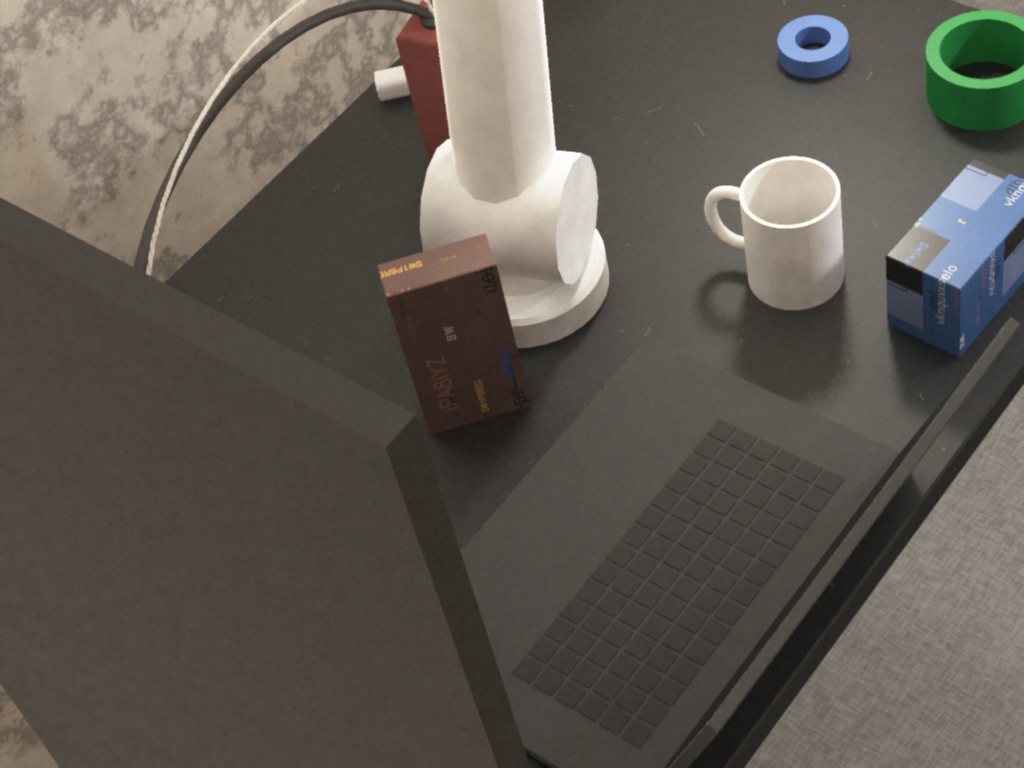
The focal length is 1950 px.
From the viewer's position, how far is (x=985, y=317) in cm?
151.1

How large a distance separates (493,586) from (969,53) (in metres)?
0.66

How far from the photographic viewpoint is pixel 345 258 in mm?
1685

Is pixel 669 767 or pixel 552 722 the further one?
pixel 552 722

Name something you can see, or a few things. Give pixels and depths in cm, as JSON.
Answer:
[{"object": "box", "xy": [959, 259], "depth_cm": 146.4}]

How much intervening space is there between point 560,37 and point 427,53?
233 mm

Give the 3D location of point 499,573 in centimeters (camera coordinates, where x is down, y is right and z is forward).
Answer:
(13.9, -0.9, 143.4)

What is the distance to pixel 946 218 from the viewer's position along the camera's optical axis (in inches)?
58.75

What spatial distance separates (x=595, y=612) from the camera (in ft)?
4.58

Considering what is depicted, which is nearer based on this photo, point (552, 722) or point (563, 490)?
point (552, 722)

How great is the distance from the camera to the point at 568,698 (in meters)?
1.36

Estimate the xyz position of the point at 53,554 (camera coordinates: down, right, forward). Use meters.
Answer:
(0.113, -0.303, 1.287)

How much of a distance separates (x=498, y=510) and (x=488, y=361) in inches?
4.55

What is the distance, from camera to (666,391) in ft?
4.98

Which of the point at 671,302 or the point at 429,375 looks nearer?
the point at 429,375

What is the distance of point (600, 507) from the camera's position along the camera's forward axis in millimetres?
1457

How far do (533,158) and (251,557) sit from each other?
0.56 meters

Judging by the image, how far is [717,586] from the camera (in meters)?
1.39
